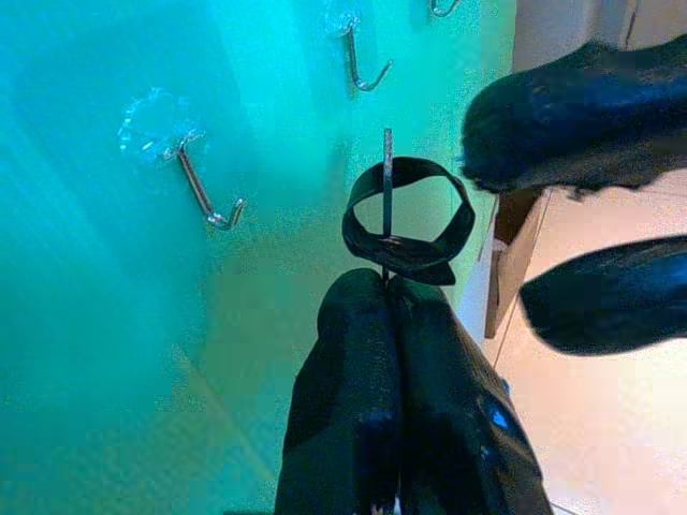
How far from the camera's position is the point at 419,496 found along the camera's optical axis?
61 mm

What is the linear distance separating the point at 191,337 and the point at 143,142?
0.045 metres

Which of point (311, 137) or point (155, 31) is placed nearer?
point (155, 31)

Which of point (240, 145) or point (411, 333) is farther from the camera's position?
point (240, 145)

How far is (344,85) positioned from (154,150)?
0.251ft

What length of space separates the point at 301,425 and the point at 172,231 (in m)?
0.053

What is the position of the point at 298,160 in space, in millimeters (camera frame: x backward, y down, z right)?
(-131, -29, -14)

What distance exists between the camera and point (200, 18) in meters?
0.089

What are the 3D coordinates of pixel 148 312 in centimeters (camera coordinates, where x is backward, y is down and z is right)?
(-9.2, 1.2, -4.2)

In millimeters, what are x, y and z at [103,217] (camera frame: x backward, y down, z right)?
(-81, -7, -45)

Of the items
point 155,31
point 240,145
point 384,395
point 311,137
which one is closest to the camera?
point 384,395

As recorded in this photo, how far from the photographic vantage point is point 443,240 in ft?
0.314

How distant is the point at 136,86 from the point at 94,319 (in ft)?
0.147

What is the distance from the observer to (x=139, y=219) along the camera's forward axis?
0.285 feet

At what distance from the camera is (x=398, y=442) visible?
0.061m

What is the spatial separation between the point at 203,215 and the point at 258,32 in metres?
0.046

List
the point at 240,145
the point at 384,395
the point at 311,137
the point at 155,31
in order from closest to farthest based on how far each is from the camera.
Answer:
1. the point at 384,395
2. the point at 155,31
3. the point at 240,145
4. the point at 311,137

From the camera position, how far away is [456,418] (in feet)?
0.191

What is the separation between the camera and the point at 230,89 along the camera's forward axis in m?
0.101

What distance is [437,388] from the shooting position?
0.062m

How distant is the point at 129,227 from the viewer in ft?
0.281

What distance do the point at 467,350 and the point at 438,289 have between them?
0.067ft

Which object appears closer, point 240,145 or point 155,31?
point 155,31
